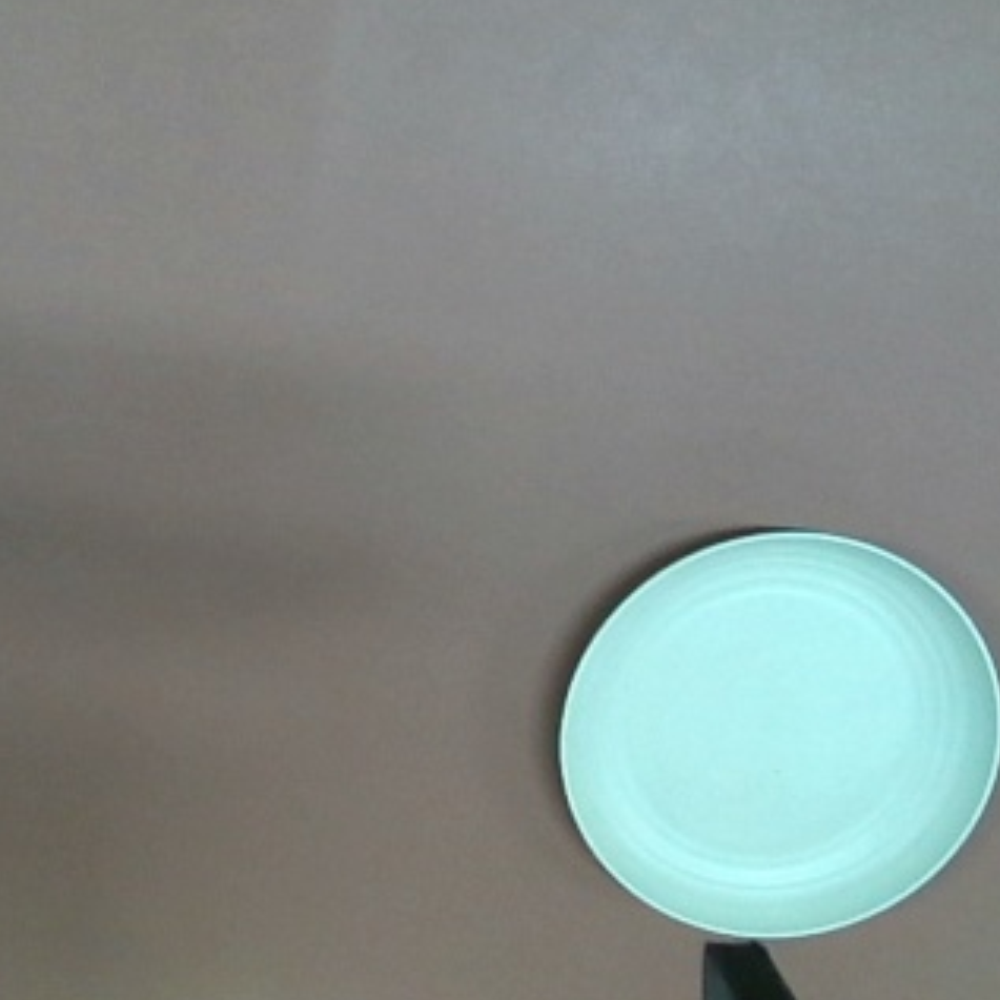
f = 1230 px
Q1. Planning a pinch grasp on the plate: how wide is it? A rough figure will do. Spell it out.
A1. nine inches

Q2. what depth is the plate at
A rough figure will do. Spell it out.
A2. twenty-five inches

